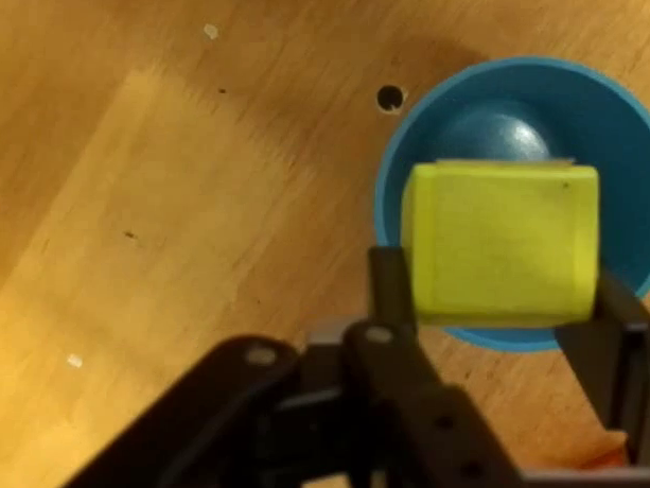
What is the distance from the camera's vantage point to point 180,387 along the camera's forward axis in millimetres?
111

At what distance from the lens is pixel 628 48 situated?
0.27 m

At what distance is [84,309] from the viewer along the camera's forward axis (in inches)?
12.38

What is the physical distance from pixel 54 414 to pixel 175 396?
9.39 inches

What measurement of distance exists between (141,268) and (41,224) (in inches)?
1.70

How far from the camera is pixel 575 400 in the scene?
295 millimetres

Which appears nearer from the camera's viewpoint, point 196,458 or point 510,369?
point 196,458

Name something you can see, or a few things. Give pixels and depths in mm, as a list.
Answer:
- block (504, 242): 150 mm

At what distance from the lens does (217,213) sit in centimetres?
30.0

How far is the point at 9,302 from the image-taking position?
1.045 ft

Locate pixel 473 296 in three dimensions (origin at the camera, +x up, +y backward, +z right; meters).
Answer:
(-0.010, -0.150, 0.029)

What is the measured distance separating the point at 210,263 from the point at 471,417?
21.6cm

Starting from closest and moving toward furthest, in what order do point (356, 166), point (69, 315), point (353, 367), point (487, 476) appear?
1. point (487, 476)
2. point (353, 367)
3. point (356, 166)
4. point (69, 315)

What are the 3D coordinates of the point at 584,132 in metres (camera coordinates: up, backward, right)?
(0.036, -0.245, 0.083)

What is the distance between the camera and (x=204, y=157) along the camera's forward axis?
0.975ft

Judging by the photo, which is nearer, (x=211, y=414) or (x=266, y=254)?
(x=211, y=414)

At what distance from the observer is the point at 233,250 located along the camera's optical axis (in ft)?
0.99

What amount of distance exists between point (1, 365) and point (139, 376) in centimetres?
5.8
